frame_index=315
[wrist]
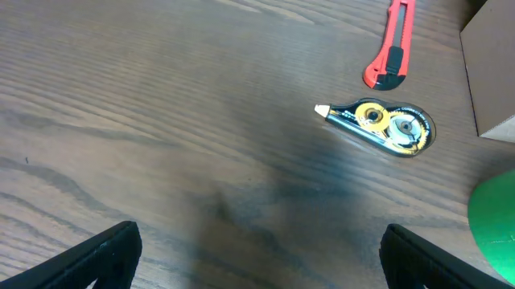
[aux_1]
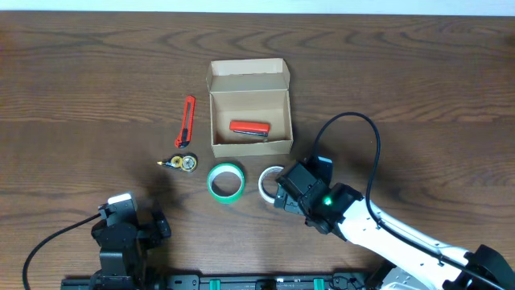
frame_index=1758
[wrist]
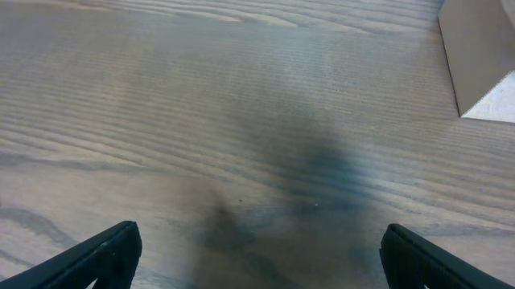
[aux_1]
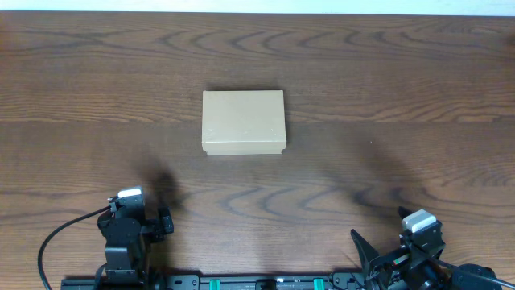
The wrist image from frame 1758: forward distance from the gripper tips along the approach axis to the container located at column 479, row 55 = 153mm
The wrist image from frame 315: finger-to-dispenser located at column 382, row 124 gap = 196mm
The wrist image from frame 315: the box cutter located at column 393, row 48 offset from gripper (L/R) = Right by 149mm
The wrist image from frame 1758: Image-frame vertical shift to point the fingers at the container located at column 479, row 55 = Up
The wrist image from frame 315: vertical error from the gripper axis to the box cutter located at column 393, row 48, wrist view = Up by 41mm
